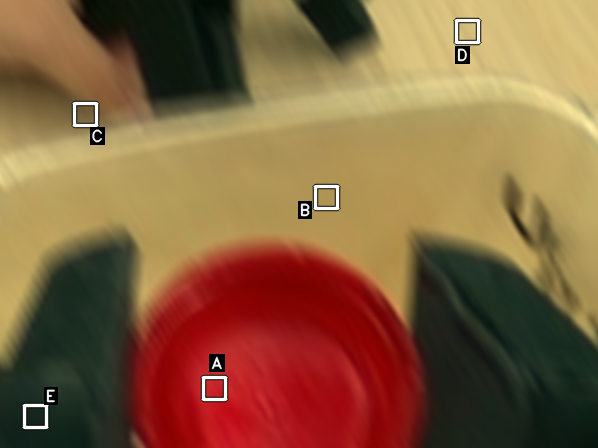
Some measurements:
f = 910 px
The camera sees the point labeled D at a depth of 45.3 centimetres.
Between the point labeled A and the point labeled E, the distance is 2.7 centimetres.
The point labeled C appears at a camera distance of 38.8 centimetres.
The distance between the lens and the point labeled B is 23.6 centimetres.
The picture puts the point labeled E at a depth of 7.1 centimetres.
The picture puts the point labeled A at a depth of 9.4 centimetres.
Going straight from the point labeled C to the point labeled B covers 18.6 centimetres.
